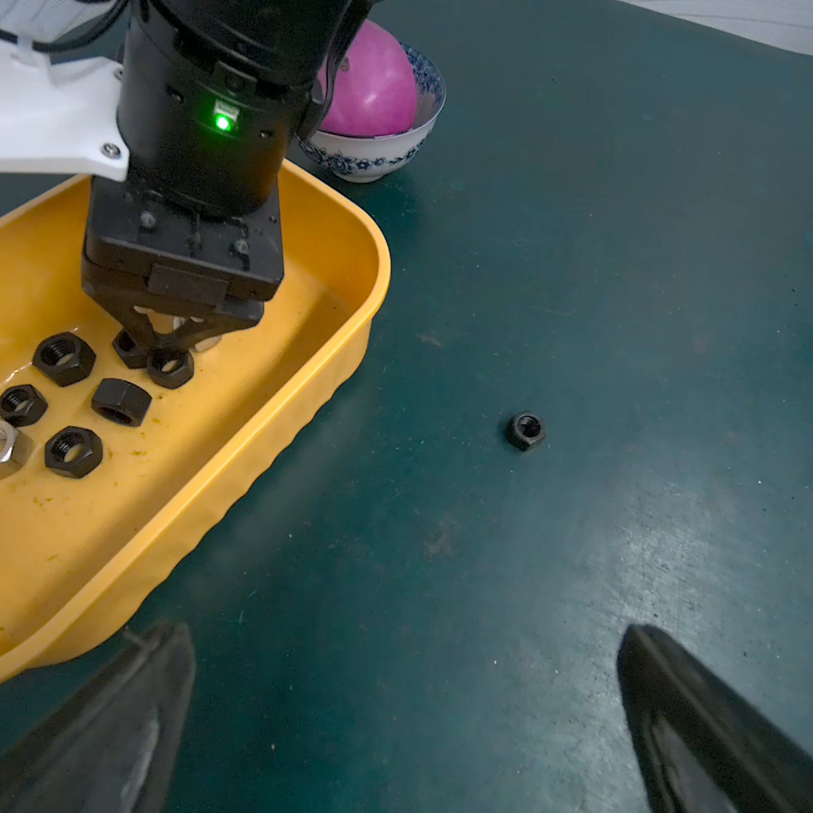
(1) Distance from the jaw tips to the pink ball at (374, 99) along the approach axis?
(a) 44 centimetres
(b) 15 centimetres
(c) 26 centimetres
Solution: c
(2) Distance from the jaw tips to the nut at (62, 357) along the approach axis?
(a) 17 centimetres
(b) 70 centimetres
(c) 34 centimetres
(d) 8 centimetres
Solution: a
(3) Distance from the jaw tips to the small blue-patterned bowl at (360, 159) along the approach axis?
(a) 11 centimetres
(b) 17 centimetres
(c) 8 centimetres
(d) 26 centimetres
Solution: d
(4) How far to the left or right of where the gripper is pointing is the nut at (62, 357)?
(a) right by 19 centimetres
(b) left by 19 centimetres
Solution: b
